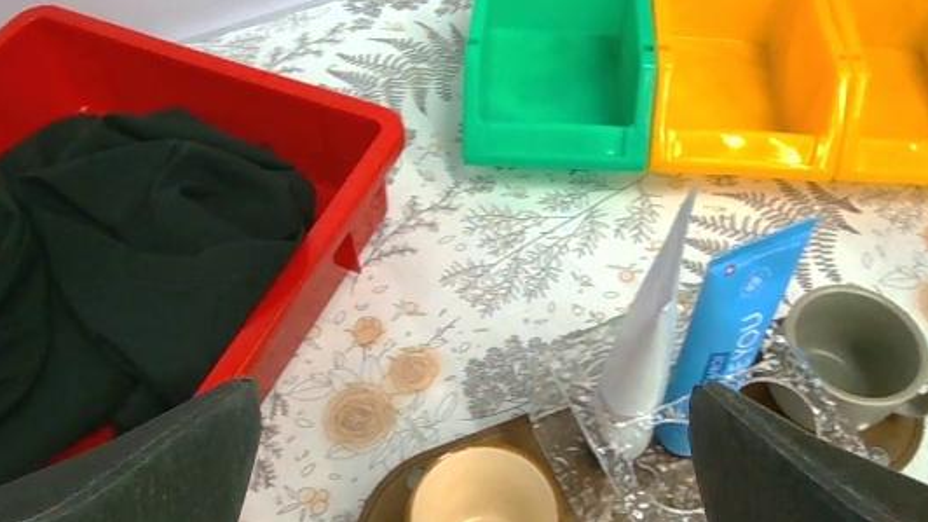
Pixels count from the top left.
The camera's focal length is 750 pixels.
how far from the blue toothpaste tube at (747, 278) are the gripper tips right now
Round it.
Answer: 16 centimetres
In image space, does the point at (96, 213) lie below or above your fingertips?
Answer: above
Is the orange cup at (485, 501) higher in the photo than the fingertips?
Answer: no
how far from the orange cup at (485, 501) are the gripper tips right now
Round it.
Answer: 18 centimetres
